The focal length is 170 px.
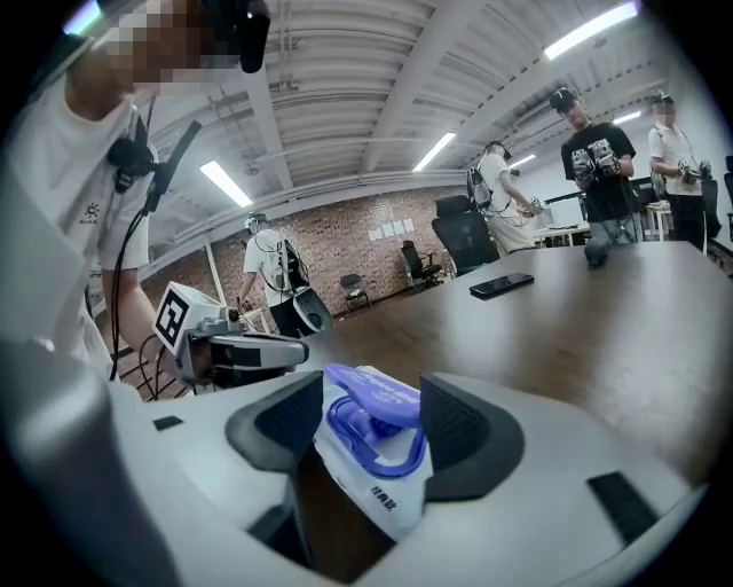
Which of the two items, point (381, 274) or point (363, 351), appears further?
point (381, 274)

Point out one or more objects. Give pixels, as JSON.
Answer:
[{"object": "lid", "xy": [370, 405]}]

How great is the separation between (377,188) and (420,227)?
1414 millimetres

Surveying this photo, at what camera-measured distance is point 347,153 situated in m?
2.748

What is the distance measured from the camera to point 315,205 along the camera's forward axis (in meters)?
3.365

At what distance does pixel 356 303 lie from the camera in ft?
12.340

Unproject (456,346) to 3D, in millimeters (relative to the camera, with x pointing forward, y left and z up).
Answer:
(242, -137, -90)

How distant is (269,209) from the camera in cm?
312.3

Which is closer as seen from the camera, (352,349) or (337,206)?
(352,349)

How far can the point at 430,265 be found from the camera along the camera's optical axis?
11.408 feet

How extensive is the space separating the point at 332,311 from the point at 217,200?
3264mm

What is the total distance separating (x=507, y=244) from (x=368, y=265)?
278.3 centimetres

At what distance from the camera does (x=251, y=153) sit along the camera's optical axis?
185.3cm

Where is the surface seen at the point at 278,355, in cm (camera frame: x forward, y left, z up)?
(16.6, 9.5, -7.2)

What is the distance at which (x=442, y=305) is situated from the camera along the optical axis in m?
0.416

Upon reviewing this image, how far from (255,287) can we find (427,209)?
4422 mm

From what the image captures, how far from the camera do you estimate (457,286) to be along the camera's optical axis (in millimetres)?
525

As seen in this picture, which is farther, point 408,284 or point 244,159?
point 408,284
